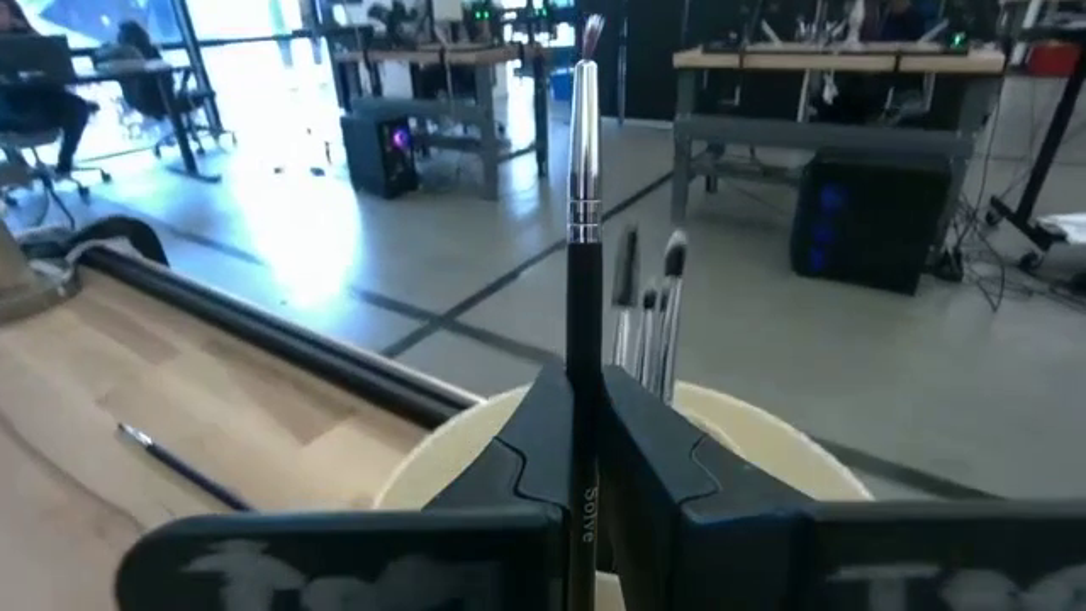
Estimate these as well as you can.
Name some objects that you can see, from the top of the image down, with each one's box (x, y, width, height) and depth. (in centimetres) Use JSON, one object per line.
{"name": "wooden workbench", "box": [674, 42, 331, 33], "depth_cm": 230.9}
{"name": "wooden workbench", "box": [334, 44, 212, 22], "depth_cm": 294.8}
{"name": "office chair", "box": [153, 71, 85, 87], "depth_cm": 444.4}
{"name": "black computer tower", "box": [341, 107, 78, 92], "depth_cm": 339.0}
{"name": "black computer tower", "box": [791, 149, 161, 146], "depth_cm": 216.4}
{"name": "wooden workbench", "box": [0, 272, 424, 339], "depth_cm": 29.2}

